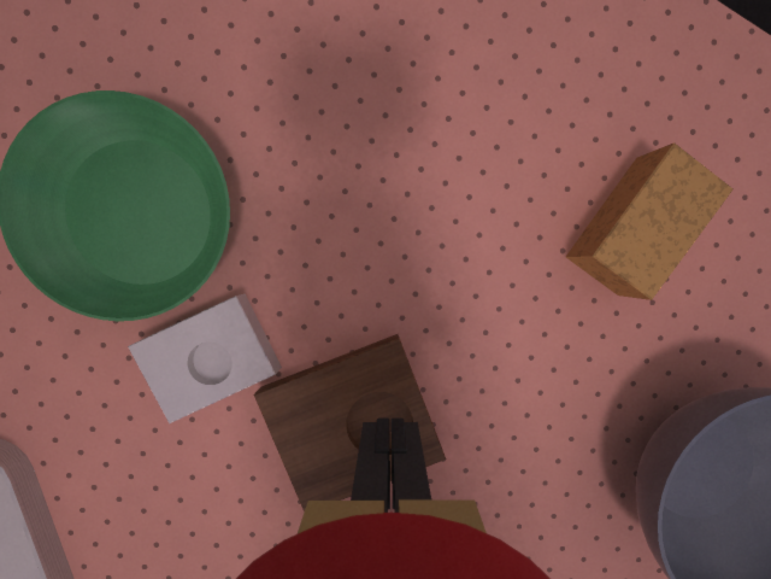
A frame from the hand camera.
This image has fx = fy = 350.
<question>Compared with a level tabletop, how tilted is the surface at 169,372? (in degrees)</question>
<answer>Approx. 0 deg</answer>
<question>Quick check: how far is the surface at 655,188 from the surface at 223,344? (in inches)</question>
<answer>Approx. 9 in</answer>
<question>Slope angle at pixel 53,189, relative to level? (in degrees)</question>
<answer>Approx. 42 deg</answer>
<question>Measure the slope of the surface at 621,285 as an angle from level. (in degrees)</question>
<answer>Approx. 89 deg</answer>
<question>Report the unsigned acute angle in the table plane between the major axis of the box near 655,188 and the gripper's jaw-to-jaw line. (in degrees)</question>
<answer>Approx. 55 deg</answer>
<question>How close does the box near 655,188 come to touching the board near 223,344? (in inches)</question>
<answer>Approx. 7 in</answer>
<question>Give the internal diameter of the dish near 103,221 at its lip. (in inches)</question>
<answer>Approx. 4 in</answer>
